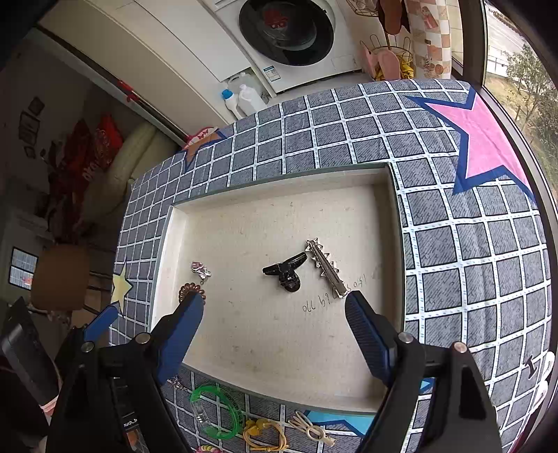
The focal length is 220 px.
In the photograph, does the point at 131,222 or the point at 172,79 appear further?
the point at 172,79

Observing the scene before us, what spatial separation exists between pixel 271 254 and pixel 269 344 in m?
0.093

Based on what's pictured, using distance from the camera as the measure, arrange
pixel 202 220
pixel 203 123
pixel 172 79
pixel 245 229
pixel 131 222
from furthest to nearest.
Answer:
pixel 203 123 > pixel 172 79 > pixel 131 222 > pixel 202 220 > pixel 245 229

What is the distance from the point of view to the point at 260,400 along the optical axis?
180mm

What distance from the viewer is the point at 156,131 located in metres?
1.078

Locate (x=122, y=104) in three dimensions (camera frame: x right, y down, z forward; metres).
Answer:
(-1.008, -0.892, 0.957)

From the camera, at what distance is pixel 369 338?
7.5 centimetres

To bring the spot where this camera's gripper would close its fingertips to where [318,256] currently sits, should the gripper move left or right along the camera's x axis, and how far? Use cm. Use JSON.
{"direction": "right", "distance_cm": 4.0}

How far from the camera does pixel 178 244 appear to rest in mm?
303

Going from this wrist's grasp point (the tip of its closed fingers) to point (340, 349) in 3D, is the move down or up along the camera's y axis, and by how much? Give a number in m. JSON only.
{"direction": "down", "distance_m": 0.062}

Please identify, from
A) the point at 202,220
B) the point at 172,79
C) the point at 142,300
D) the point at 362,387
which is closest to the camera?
the point at 362,387

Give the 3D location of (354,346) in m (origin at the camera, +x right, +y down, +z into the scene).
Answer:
(0.071, 0.094, 0.159)

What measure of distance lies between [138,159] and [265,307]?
1.184 metres

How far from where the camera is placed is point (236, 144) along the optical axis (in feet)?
1.038

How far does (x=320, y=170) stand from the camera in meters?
0.194

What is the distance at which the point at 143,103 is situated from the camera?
78.2 centimetres

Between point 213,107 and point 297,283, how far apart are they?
1162 millimetres

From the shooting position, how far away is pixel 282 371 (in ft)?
0.592

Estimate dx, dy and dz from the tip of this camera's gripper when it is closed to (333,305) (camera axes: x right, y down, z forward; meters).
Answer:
(0.053, 0.024, 0.050)

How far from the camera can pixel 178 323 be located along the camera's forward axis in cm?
8.0

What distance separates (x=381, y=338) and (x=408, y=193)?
0.541 ft

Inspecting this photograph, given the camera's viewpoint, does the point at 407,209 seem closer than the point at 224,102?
Yes

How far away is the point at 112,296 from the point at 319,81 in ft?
4.806

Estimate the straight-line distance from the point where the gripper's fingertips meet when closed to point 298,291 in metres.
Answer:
0.075

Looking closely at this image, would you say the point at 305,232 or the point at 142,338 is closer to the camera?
the point at 142,338

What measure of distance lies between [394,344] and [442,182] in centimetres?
18.6

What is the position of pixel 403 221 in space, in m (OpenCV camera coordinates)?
(0.123, -0.016, 0.175)
